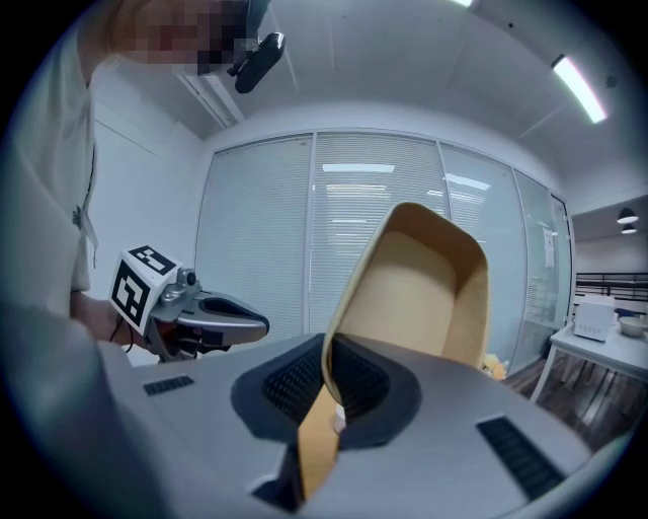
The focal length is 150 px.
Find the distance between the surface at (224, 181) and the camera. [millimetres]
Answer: 1114 millimetres
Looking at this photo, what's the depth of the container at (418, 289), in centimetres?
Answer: 14.2 centimetres
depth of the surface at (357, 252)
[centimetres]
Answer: 100.3 centimetres
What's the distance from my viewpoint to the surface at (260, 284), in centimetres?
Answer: 103.8 centimetres
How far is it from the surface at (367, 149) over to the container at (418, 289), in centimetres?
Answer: 126.4 centimetres
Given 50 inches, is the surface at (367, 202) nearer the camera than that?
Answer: Yes
